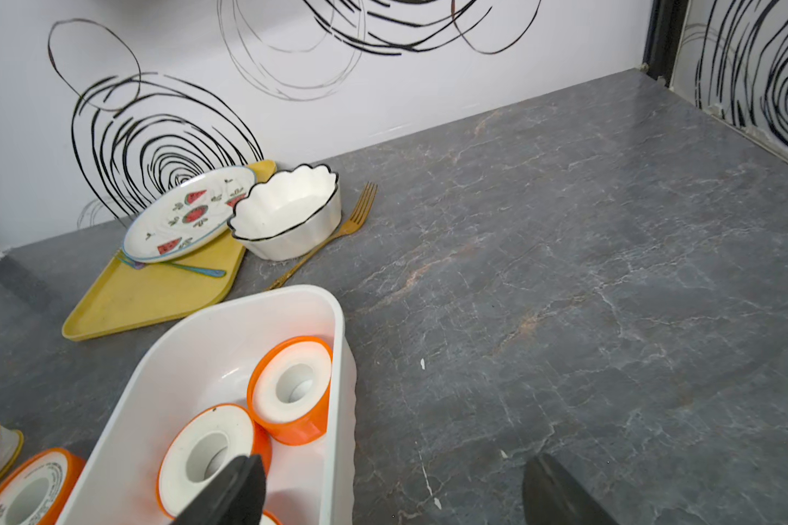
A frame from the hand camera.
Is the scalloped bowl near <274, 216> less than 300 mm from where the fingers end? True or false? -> false
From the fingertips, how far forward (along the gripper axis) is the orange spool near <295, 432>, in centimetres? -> 11.3 cm
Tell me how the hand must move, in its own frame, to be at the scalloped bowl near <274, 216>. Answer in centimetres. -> 16.1 cm to the left, 7.6 cm down, 39.8 cm forward
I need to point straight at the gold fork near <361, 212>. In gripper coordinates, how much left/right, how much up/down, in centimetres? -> 4.2 cm to the left, 5.9 cm down
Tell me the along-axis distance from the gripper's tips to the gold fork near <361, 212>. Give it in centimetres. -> 36.4 cm
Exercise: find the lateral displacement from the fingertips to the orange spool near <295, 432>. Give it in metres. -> 0.067 m to the left
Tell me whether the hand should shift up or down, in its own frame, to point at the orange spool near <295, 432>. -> down
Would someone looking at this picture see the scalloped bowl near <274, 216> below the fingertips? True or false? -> false
